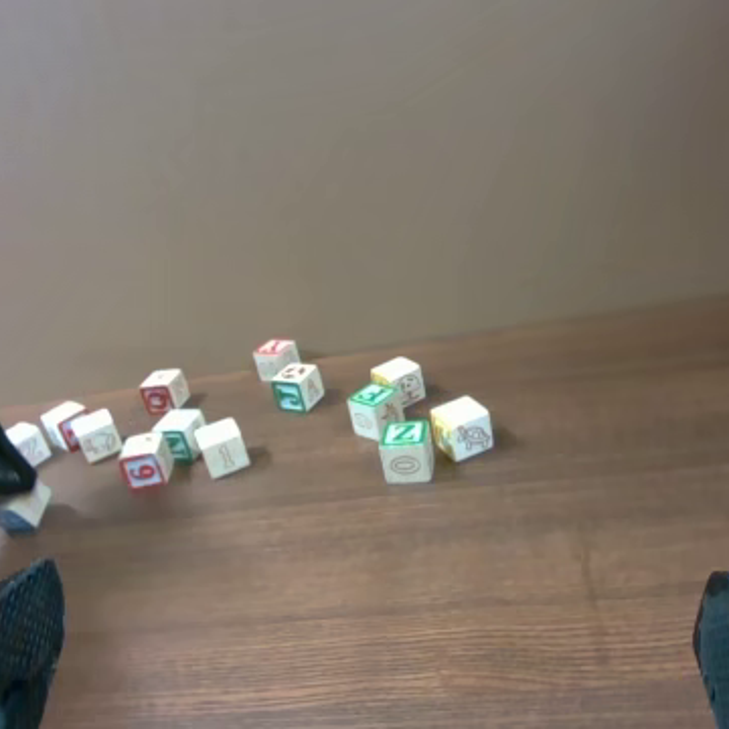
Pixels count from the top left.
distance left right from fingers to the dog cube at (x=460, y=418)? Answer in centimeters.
5 right
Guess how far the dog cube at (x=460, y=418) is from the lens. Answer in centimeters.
44
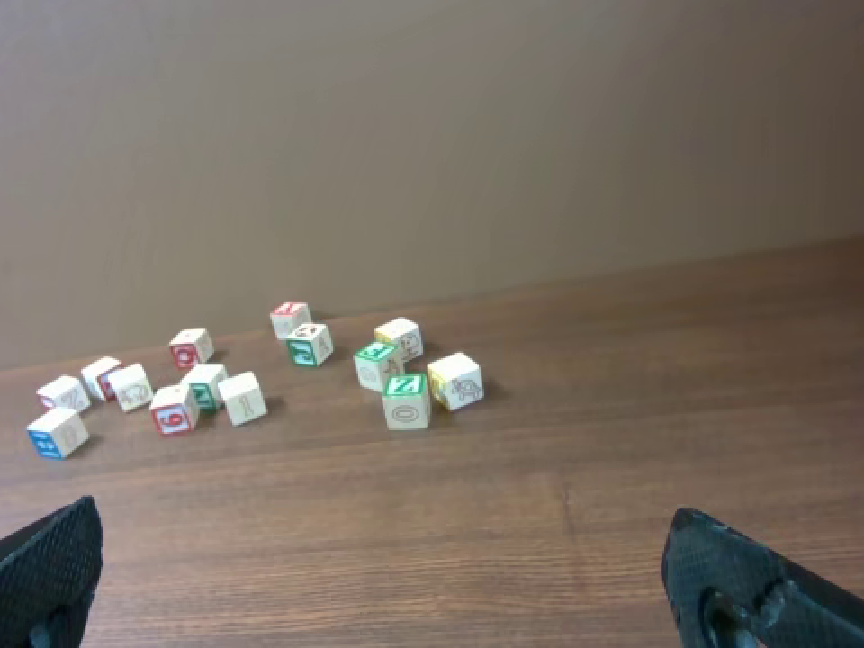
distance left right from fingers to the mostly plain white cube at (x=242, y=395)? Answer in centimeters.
12 left
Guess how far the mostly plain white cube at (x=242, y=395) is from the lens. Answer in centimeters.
48
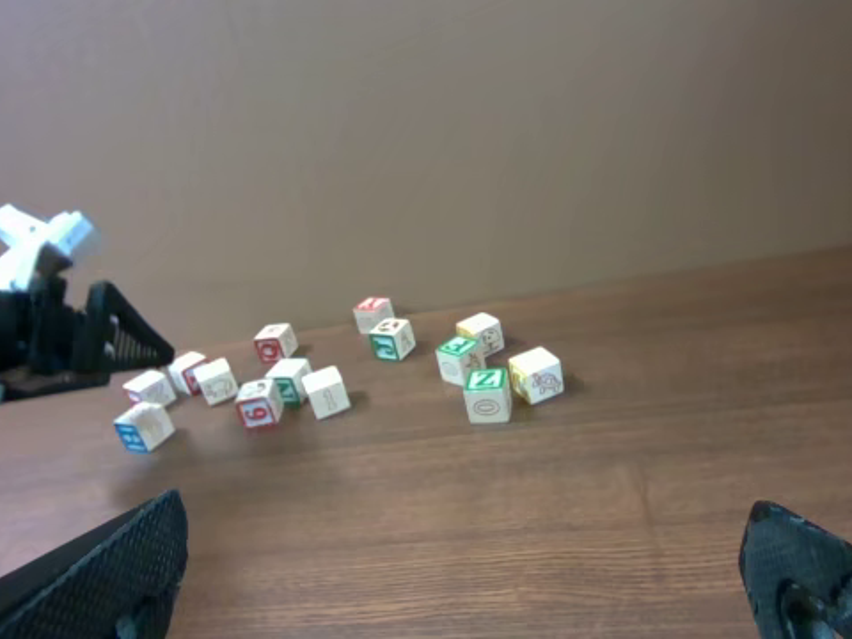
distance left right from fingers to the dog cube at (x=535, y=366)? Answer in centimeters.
5 right
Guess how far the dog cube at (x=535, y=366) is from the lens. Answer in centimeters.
44
